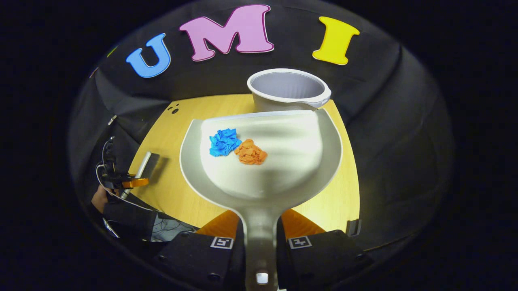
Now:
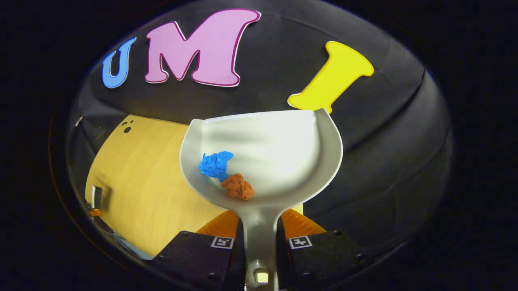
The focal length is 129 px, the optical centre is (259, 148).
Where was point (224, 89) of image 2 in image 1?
[264, 54]
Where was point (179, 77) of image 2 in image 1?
[225, 52]
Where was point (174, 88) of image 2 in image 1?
[220, 61]
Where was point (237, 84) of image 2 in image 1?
[273, 49]
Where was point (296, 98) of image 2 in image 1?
[318, 53]
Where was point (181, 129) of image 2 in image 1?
[228, 99]
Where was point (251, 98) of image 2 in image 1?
[285, 58]
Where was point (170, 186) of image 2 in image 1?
hidden
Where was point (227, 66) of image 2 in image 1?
[262, 38]
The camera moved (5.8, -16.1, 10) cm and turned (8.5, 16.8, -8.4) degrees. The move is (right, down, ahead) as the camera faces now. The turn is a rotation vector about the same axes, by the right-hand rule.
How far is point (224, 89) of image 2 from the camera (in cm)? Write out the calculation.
In image 1: (264, 54)
Lens distortion: too large to triangulate
Depth by eye ≈ 33.5 cm
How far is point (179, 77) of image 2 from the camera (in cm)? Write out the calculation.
In image 1: (225, 52)
Lens distortion: too large to triangulate
Depth by eye ≈ 28.1 cm
